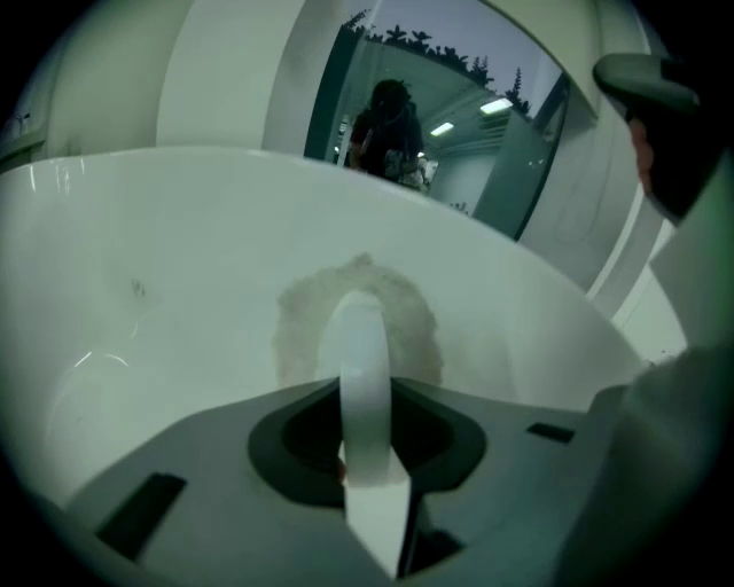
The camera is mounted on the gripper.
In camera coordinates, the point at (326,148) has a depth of 47.5 centimetres.
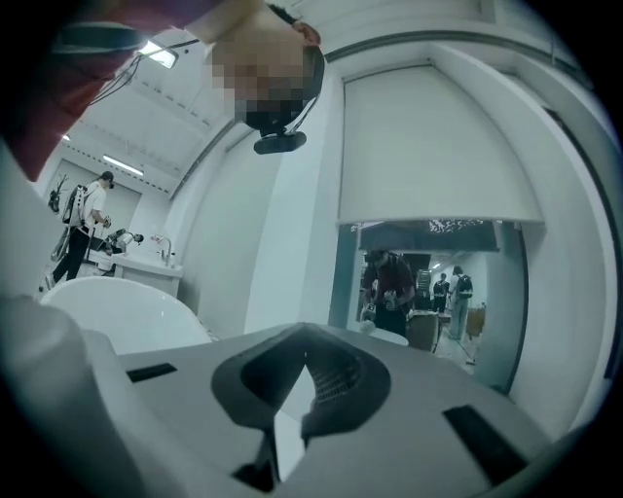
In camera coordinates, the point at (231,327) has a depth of 69.7 centimetres.
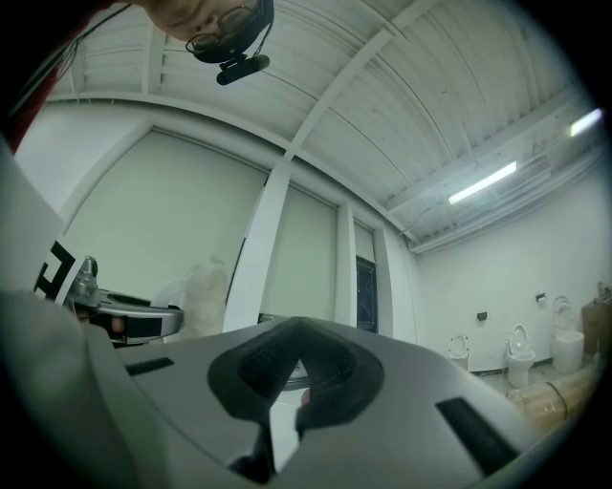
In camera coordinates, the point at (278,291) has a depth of 114.5 centimetres.
